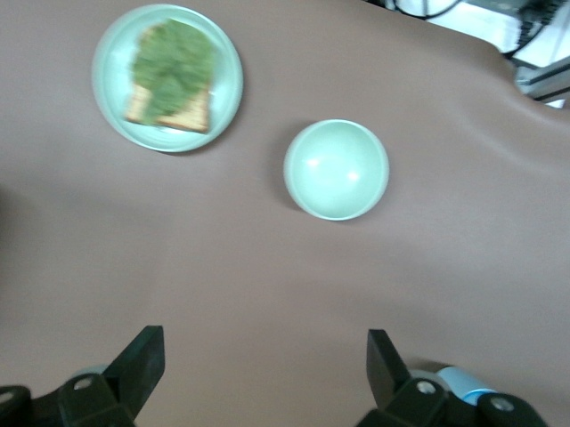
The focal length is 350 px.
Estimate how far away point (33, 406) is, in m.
0.101
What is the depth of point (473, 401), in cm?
44.9
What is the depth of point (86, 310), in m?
0.526
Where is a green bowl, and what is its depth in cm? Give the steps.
Position in the image: (337, 169)
Endpoints: (328, 220), (344, 120)
Size in pixels = √((344 - 328)² + (220 - 120)²) = 101 px
Real size ≈ 13.7 cm
Distance = focal length · real size / size in pixels = 350 · 13.7 / 101 = 47.5 cm
